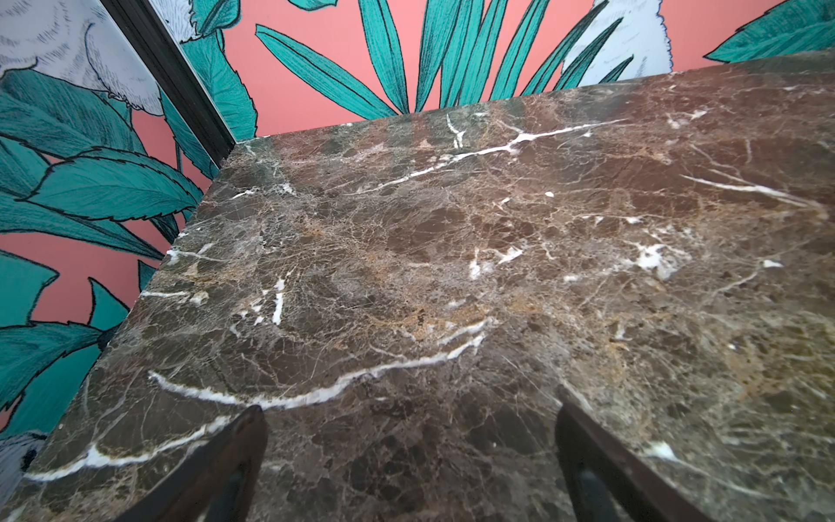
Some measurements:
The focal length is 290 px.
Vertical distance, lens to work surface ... 17.4 cm
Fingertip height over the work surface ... 7.0 cm
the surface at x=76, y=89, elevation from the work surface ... 10.6 cm
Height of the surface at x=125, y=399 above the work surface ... 0.0 cm
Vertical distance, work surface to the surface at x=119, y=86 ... 9.2 cm
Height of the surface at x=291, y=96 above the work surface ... 2.6 cm
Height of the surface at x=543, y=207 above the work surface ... 0.0 cm
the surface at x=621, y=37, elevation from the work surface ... 2.7 cm
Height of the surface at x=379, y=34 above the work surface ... 7.3 cm
